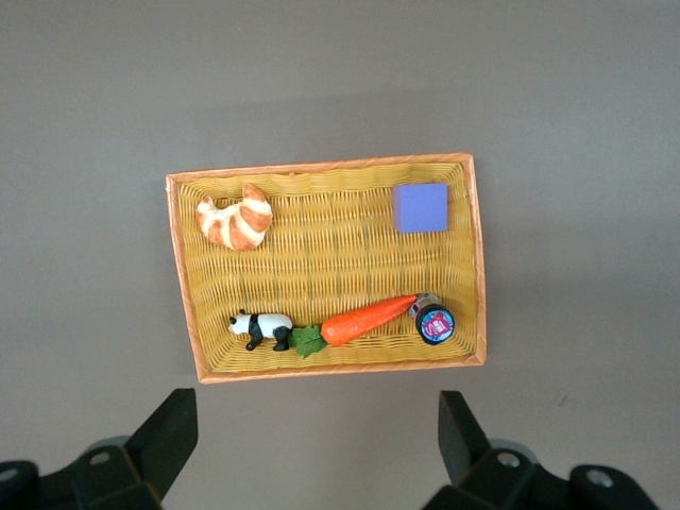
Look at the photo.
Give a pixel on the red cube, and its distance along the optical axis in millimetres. I can't find the red cube in this picture.
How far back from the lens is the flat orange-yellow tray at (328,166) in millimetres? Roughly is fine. About 527 millimeters.
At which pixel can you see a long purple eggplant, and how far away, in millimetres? I can't answer that: there isn't a long purple eggplant in the photo.
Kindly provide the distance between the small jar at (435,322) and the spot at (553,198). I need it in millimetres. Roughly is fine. Roughly 260 millimeters.
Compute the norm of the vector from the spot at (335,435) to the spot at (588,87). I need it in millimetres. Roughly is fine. Around 629 millimeters, point to point.
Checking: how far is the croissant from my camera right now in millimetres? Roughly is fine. Around 545 millimeters.
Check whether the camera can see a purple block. yes
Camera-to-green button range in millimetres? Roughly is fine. I'd need a view that shows the green button, and this one doesn't.
